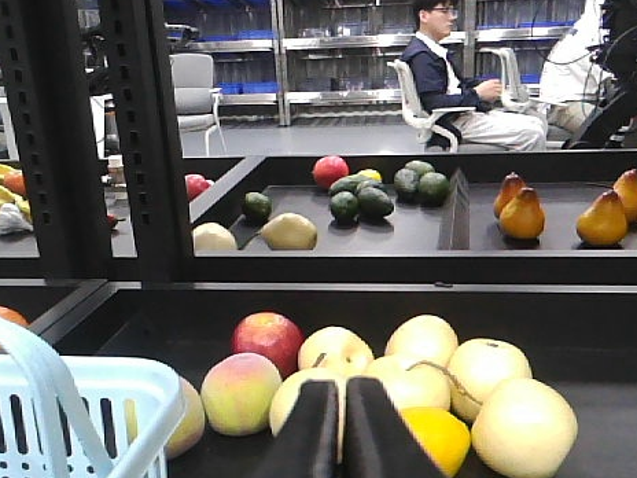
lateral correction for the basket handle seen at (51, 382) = left
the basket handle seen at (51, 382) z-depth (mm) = 293
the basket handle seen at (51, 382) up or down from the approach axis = down
